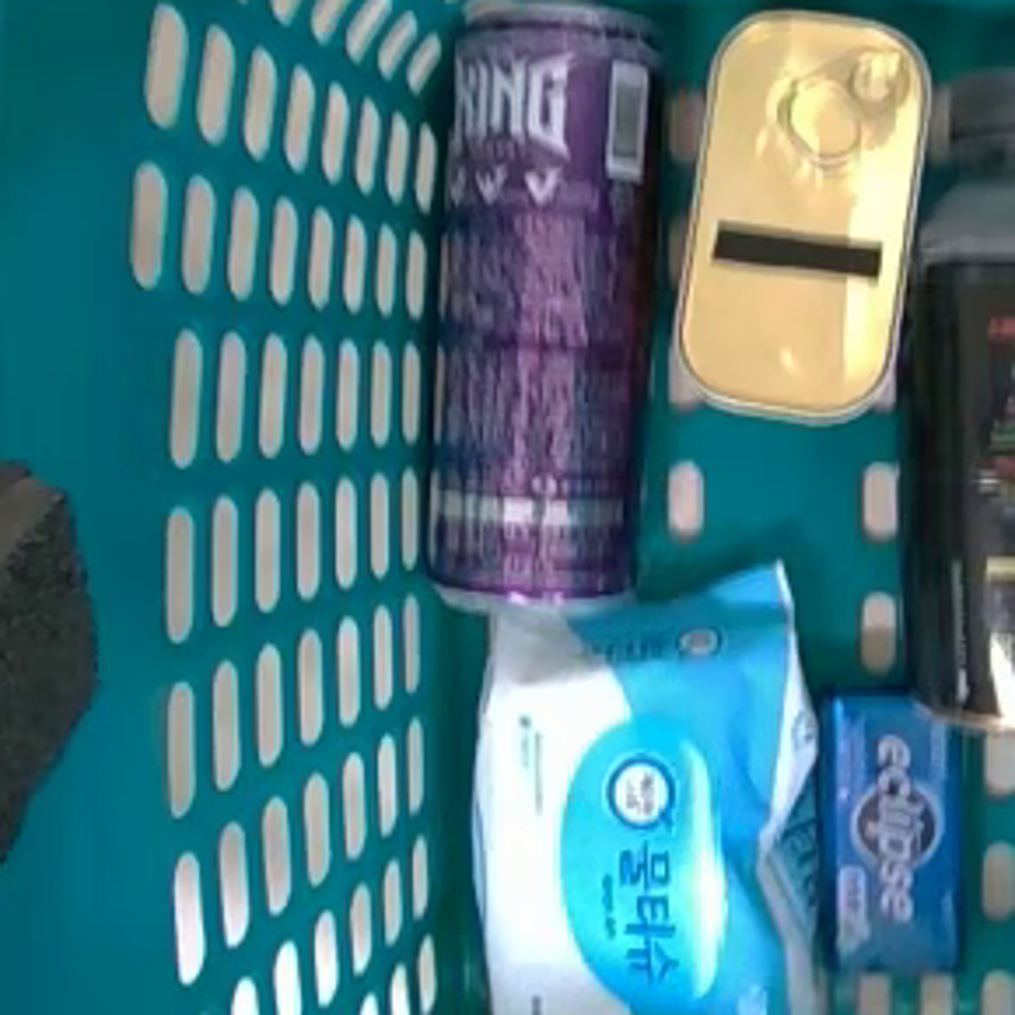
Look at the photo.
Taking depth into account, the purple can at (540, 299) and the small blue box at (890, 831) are 6.8 in apart.
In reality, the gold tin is 2.2 in wide.
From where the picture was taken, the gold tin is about 13.8 in away.
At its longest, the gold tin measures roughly 4.1 in.
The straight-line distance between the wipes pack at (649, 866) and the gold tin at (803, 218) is 6.7 in.
